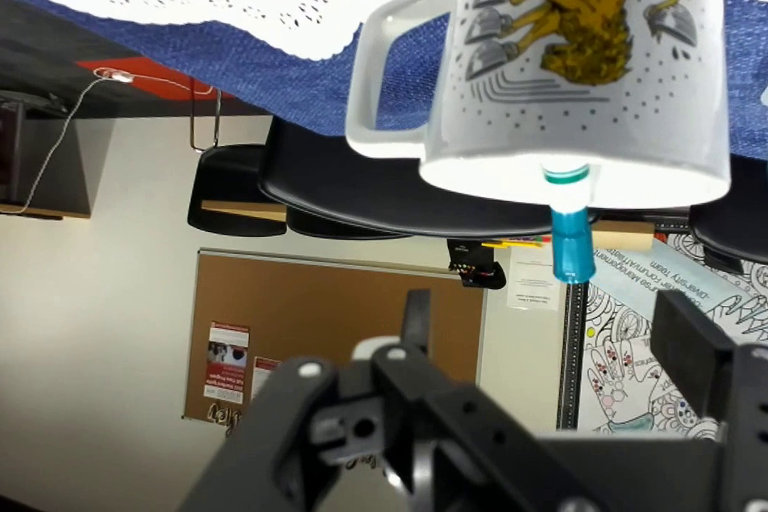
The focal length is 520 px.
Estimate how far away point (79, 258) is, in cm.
320.5
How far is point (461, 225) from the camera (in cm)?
77.4
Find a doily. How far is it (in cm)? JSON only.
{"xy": [306, 27], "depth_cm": 25.7}
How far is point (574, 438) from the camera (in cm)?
9.5
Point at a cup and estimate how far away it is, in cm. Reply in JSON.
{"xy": [581, 80], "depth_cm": 12.5}
